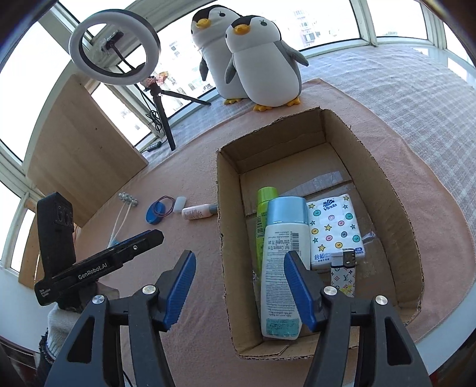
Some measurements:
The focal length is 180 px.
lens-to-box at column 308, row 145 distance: 254 millimeters
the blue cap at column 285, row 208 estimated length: 41 millimeters
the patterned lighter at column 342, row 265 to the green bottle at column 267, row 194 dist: 121 millimeters
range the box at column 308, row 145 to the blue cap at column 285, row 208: 133 millimeters
